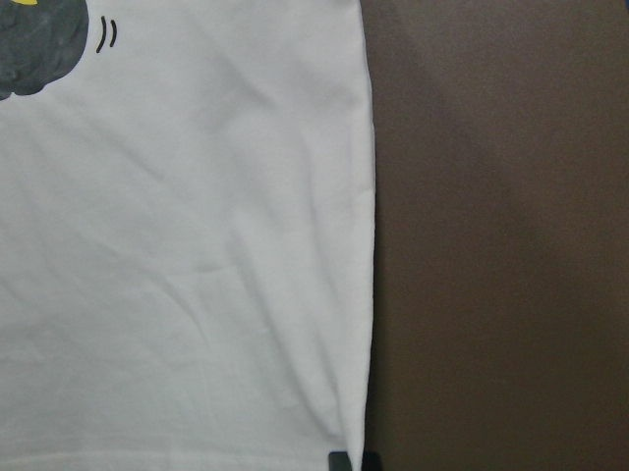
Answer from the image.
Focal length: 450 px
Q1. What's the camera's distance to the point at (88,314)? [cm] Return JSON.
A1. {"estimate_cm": 29}

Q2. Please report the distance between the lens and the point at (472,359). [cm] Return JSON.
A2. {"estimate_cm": 23}

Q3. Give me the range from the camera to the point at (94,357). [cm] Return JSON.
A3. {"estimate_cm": 29}

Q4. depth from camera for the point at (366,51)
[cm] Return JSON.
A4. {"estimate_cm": 24}

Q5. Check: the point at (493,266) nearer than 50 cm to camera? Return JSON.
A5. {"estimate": true}

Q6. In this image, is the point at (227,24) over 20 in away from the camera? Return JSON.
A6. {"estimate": false}

